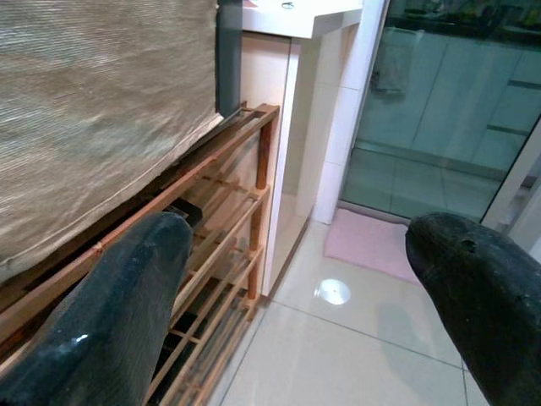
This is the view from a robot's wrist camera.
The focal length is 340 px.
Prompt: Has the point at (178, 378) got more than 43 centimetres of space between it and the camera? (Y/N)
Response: Y

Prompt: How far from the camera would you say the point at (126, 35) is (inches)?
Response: Around 10.6 inches.

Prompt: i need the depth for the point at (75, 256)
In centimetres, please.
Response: I'd say 28.2 centimetres.

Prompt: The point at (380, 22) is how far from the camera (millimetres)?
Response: 938 millimetres from the camera.

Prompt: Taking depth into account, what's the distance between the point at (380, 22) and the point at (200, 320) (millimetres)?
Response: approx 900 millimetres

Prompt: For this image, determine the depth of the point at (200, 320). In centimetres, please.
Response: The depth is 67.2 centimetres.

